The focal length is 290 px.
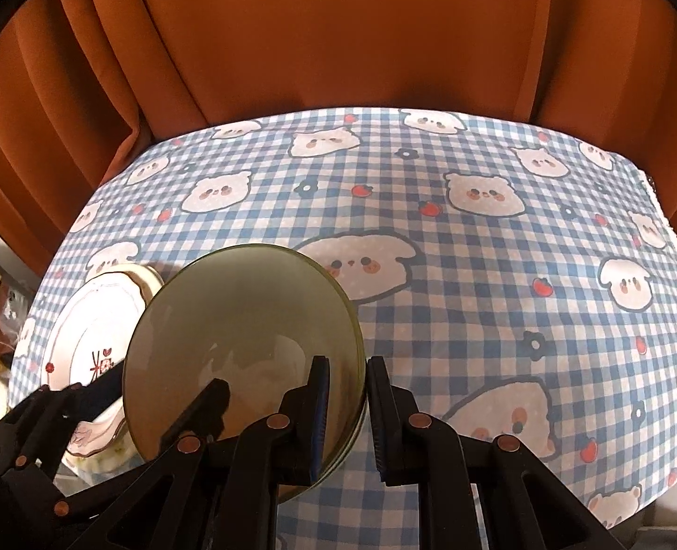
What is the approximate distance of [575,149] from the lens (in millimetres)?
352

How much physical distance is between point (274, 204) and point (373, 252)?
131 mm

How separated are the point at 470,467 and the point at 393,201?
0.28 meters

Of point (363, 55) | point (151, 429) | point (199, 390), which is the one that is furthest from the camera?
point (363, 55)

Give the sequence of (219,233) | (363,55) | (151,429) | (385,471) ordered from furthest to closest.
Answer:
(363,55) > (219,233) > (151,429) > (385,471)

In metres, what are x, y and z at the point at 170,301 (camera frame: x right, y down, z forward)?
(-0.095, 0.013, 0.143)

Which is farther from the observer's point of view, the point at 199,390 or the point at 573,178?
the point at 573,178

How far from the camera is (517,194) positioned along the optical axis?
299mm

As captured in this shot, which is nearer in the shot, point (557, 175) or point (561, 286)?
point (561, 286)

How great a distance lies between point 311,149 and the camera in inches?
14.77

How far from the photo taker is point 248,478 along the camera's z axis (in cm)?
5.3

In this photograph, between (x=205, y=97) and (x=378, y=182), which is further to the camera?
(x=205, y=97)

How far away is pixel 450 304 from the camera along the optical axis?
0.747ft

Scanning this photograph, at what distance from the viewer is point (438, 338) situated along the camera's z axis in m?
0.21

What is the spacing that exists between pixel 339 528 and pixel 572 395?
21.3 cm

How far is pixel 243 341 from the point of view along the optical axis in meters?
0.16

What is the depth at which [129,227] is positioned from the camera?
0.34 metres

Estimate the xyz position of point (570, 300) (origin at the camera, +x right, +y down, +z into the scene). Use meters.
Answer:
(0.226, 0.021, 0.215)

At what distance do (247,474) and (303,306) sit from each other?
0.09 metres

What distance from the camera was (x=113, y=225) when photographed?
0.35 m

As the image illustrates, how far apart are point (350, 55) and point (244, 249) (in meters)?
0.39

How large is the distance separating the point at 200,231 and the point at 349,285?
0.621ft

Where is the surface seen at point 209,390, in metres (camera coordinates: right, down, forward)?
(-0.061, 0.053, 0.117)
